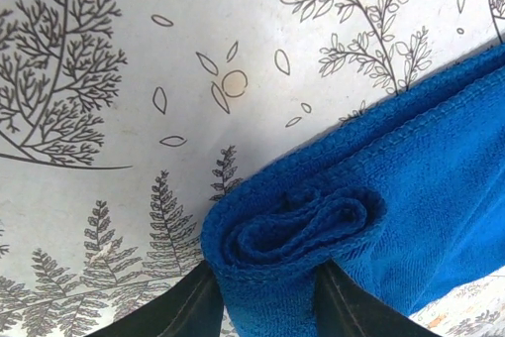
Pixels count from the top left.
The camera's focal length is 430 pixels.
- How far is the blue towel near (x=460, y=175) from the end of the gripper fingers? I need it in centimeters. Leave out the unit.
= 8
